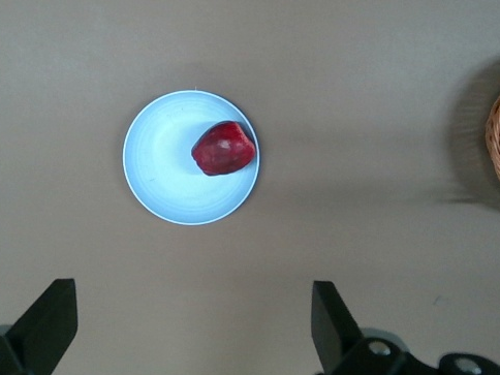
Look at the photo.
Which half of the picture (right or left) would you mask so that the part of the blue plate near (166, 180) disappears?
left
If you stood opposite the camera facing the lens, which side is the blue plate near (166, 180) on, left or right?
right
